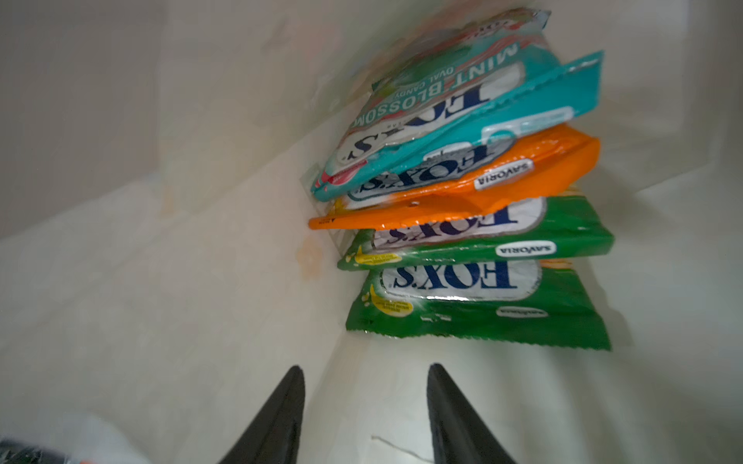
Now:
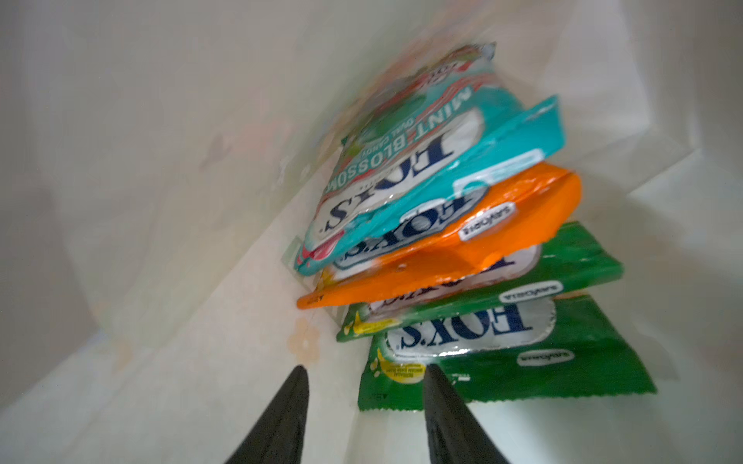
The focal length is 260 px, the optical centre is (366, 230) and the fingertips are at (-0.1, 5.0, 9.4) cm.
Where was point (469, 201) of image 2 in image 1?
[491, 154]
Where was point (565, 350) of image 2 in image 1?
[541, 310]
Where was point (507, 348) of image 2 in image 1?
[490, 301]
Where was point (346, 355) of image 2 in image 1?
[342, 283]
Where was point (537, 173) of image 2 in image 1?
[562, 136]
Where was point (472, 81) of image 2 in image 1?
[520, 39]
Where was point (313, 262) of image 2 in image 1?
[330, 187]
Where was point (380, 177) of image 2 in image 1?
[410, 117]
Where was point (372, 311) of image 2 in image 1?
[374, 247]
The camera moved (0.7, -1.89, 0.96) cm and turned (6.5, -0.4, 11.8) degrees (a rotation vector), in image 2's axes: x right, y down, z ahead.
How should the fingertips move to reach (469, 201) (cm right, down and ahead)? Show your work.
Match in image 1: (491, 154)
Lens distortion: small
Without the rotation = (491, 154) rotated by (-6.5, 0.4, -11.8) degrees = (475, 162)
Shift in y = 162 - 201 = -39 px
Pixels from centre = 162 - 230 = -68 px
Depth = (focal length · move down - pixels from centre · move ahead) / shift = (260 · (-1.89) - (-68) · 0.96) / (-39) = (-491.4 - (-65.28)) / (-39) = -426.12 / (-39) = 10.9 cm
Right of the camera = (x - centre x) · depth / focal length = (469 - 366) · 10.9 / 260 = 4.3 cm
Down from the camera = (y - centre y) · depth / focal length = (201 - 230) · 10.9 / 260 = -1.2 cm
From the fingertips = (right, down, depth) - fingertips = (4.3, -1.2, 10.9) - (-0.1, 5.0, 9.4) = (4.4, -6.2, 1.5) cm
Between the fingers? no
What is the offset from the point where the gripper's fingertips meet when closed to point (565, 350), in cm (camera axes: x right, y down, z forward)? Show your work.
Match in image 1: (541, 310)
Lens distortion: small
Without the rotation = (541, 310) rotated by (-6.5, 0.4, -11.8) degrees = (566, 304)
Shift in y = 304 - 350 = -46 px
Pixels from centre = 304 - 230 = 74 px
Depth = (focal length · move down - pixels from centre · move ahead) / shift = (260 · (-1.89) - 74 · 0.96) / (-46) = (-491.4 - 71.04) / (-46) = -562.44 / (-46) = 12.2 cm
Right of the camera ≈ 9.4 cm
Down from the camera ≈ 5.3 cm
From the fingertips = (right, down, depth) - fingertips = (9.4, 5.3, 12.2) - (-0.1, 5.0, 9.4) = (9.5, 0.3, 2.8) cm
Between the fingers? no
